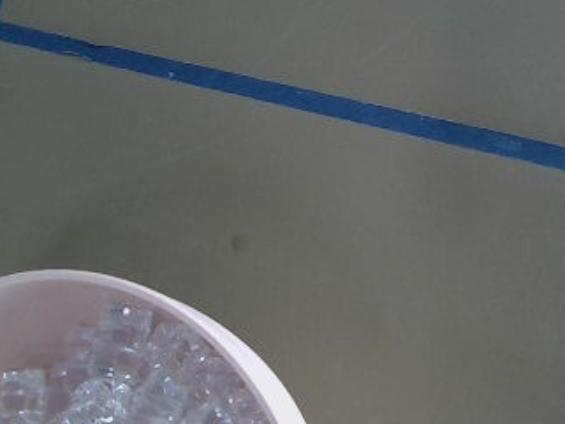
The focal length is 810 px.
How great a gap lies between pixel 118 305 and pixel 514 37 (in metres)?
0.201

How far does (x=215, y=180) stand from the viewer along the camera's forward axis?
392 millimetres

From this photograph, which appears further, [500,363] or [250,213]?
[250,213]

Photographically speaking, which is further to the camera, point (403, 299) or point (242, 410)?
point (403, 299)

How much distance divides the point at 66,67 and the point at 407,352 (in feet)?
0.740

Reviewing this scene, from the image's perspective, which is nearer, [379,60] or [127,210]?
[379,60]

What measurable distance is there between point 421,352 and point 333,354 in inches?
1.57

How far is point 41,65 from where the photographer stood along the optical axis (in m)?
0.434

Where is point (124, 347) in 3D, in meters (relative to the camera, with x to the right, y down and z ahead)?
(-0.065, 0.056, 0.349)

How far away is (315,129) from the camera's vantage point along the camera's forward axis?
37.6 cm

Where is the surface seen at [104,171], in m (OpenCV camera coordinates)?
(-0.087, -0.020, 0.415)

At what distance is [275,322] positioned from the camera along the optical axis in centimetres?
37.5

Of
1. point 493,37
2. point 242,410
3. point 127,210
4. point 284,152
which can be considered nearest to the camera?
point 242,410

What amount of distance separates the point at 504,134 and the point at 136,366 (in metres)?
0.184

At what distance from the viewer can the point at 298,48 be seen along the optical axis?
0.383m

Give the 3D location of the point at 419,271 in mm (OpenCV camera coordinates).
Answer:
(60, 26, 353)

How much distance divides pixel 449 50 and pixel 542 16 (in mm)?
43

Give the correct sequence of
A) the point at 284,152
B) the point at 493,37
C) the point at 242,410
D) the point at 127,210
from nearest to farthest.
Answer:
the point at 242,410 < the point at 493,37 < the point at 284,152 < the point at 127,210

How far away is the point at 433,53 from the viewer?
35.9 cm

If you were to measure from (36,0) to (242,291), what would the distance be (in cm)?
19.2

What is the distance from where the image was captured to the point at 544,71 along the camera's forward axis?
340 millimetres

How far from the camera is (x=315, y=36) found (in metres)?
0.380

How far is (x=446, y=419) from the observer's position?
0.343m
